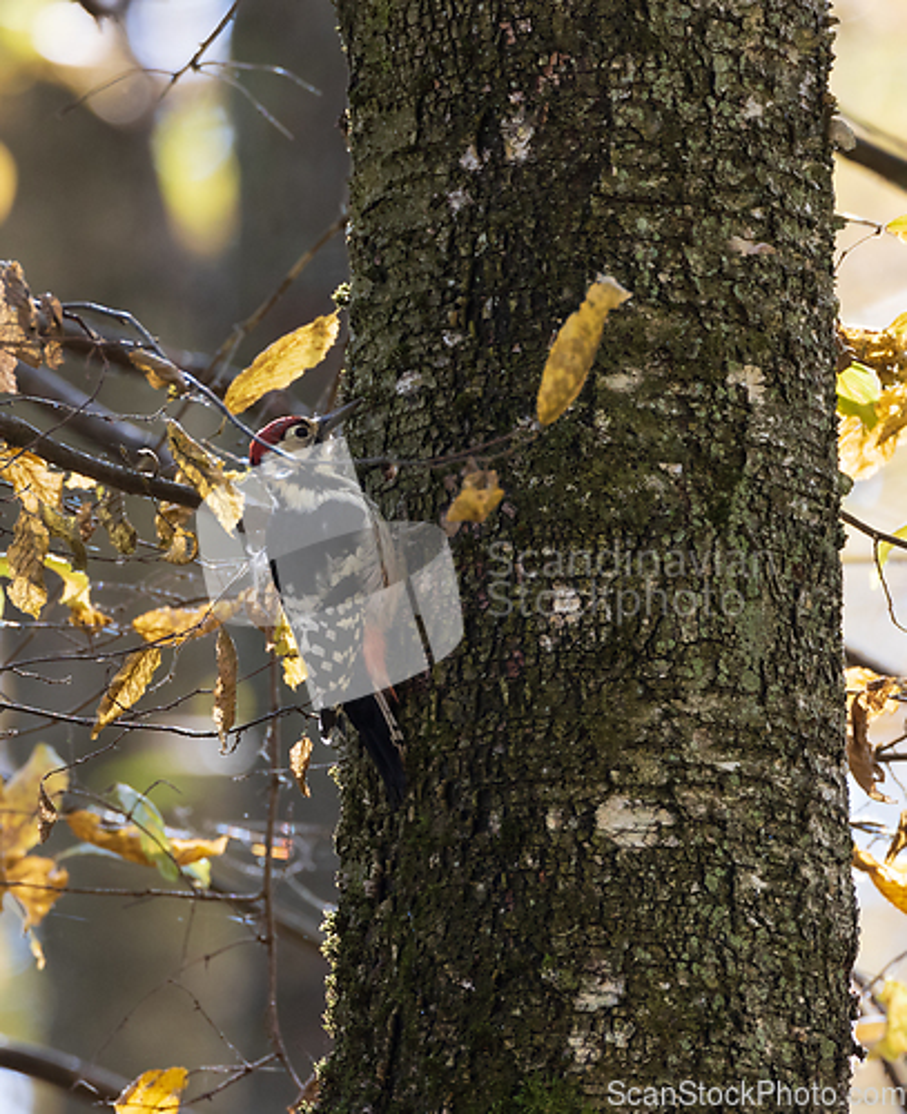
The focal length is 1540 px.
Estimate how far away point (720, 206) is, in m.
0.706
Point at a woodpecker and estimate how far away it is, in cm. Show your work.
Location: (335, 580)
Opposite edges: (295, 415), (393, 803)
Apparent size = √((393 − 295)² + (803 − 415)²) = 400 px
Real size ≈ 21.1 cm
Distance from the camera = focal length × real size / apparent size = 1540 × 21.1 / 400 = 81.2 cm
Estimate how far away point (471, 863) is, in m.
0.671
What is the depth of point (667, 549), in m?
0.683
